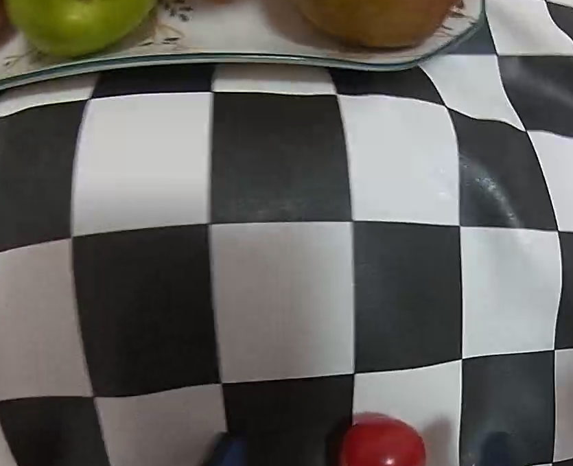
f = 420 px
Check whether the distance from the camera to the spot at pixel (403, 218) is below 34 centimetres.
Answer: Yes
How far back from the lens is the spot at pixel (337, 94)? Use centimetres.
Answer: 14.6 centimetres
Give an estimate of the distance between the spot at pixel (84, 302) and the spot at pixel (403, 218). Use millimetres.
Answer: 108 millimetres
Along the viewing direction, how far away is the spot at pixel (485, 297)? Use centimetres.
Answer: 14.0 centimetres
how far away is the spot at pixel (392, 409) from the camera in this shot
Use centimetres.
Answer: 13.0 centimetres
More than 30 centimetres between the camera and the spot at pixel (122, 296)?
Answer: No
